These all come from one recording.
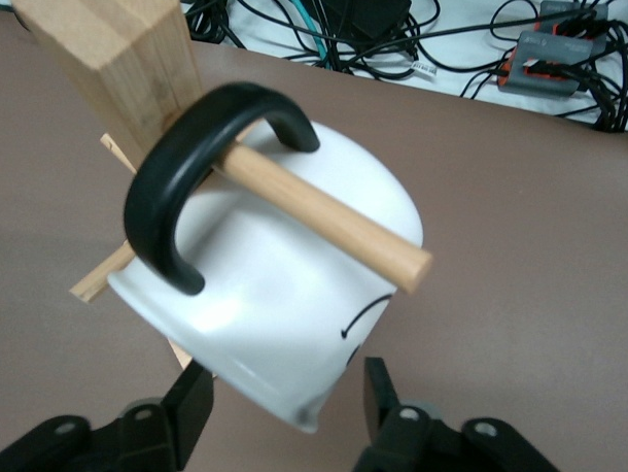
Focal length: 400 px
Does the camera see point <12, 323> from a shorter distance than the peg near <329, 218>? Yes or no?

No.

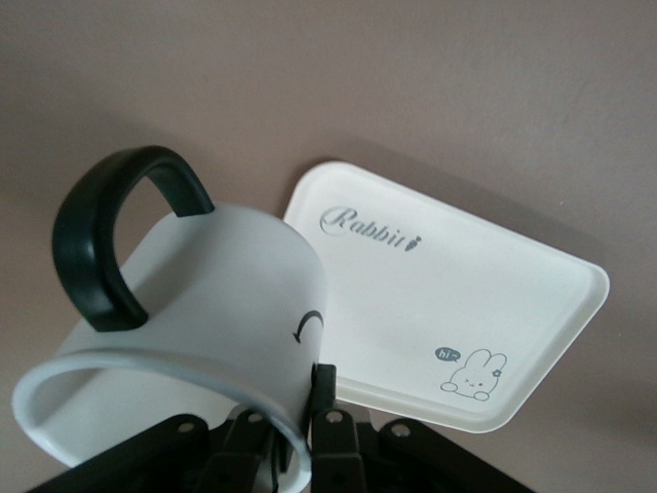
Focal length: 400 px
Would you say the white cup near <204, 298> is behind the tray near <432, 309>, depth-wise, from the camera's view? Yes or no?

No.

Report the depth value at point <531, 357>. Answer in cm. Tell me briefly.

The range from the camera to point <531, 357> is 40.9 centimeters.

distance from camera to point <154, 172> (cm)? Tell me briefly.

From the viewpoint of this photo, point <154, 172> is 12.5 centimeters away.

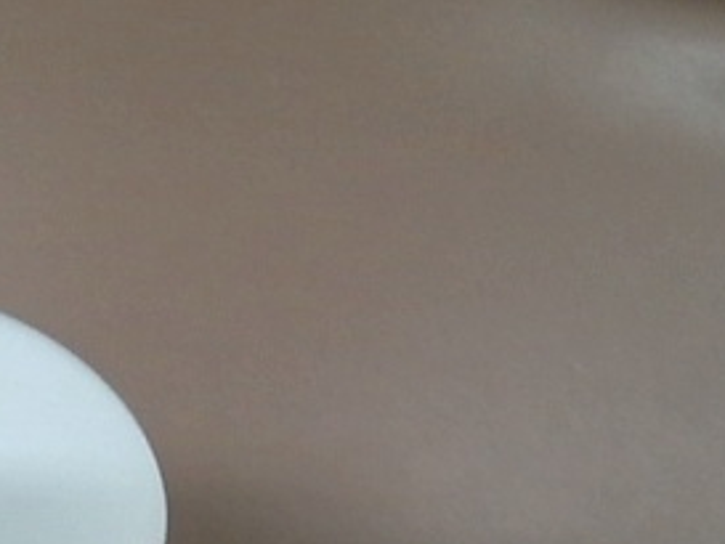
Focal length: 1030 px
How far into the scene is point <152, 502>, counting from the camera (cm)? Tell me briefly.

Point <152, 502> lies at roughly 16.1 centimeters from the camera.

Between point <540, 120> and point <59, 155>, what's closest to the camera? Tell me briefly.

Of point <540, 120> and point <59, 155>, nearest the camera position is point <59, 155>.

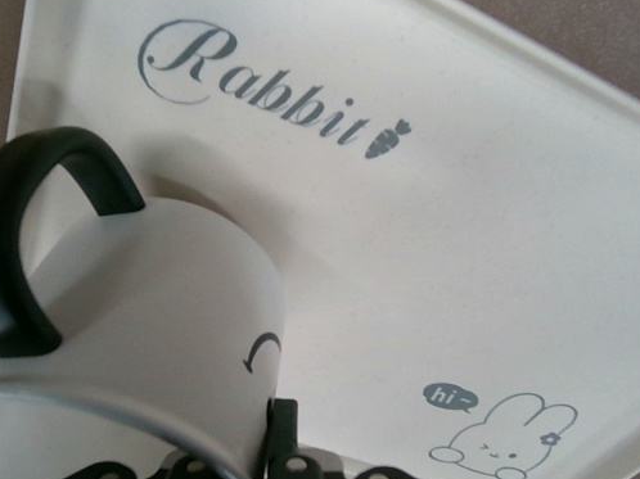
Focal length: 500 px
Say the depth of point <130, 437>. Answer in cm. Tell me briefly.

Point <130, 437> is at a depth of 17.0 centimeters.

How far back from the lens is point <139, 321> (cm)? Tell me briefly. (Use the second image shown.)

The distance between the lens and point <139, 321> is 10.6 centimeters.

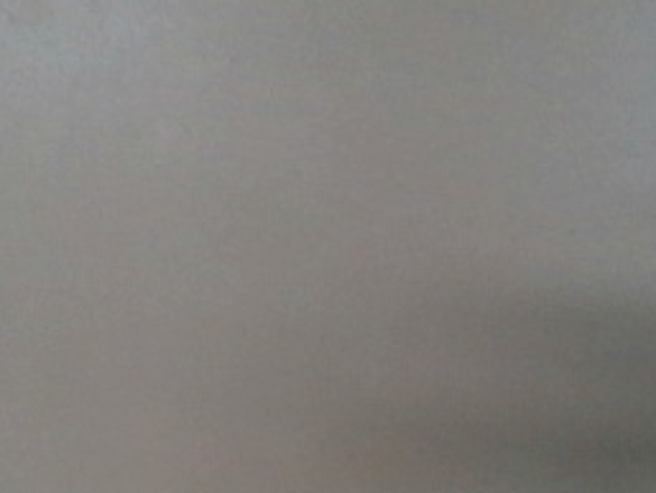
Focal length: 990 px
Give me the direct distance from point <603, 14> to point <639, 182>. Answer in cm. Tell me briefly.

Point <603, 14> and point <639, 182> sit about 10.4 centimeters from each other.

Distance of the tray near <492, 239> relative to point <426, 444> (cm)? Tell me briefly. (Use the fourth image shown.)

distance from point <426, 444> to the tray near <492, 239> is roughly 12.4 centimeters

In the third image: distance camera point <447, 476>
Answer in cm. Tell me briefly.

The z-distance from the camera to point <447, 476> is 52.0 centimeters.

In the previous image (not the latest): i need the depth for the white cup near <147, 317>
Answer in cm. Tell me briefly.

From where the picture was taken, the white cup near <147, 317> is about 11.8 centimeters away.

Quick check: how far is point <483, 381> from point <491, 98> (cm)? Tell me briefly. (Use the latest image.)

The segment joining point <483, 381> and point <491, 98> has a length of 17.6 centimeters.

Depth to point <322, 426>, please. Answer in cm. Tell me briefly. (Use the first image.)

Point <322, 426> is at a depth of 38.3 centimeters.

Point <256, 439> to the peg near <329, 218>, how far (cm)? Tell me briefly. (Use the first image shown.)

The estimated distance from the peg near <329, 218> to point <256, 439> is 34.5 centimeters.

